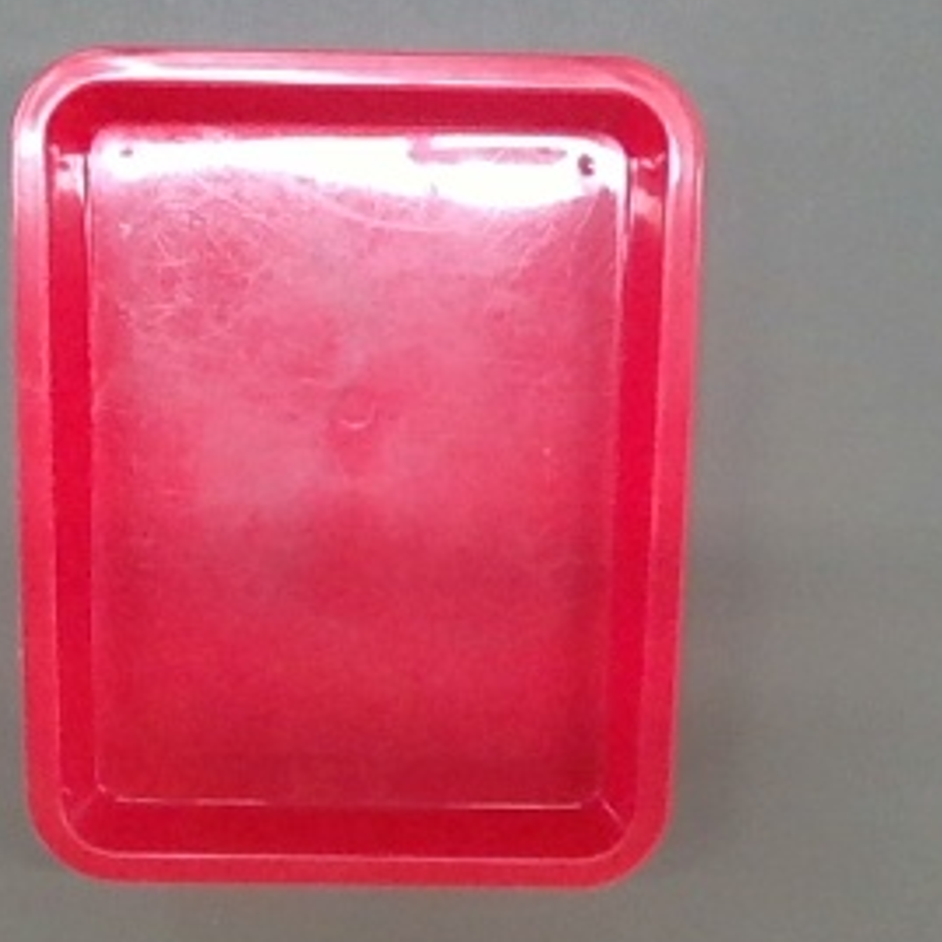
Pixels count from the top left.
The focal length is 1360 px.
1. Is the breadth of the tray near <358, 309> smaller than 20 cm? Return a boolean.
False
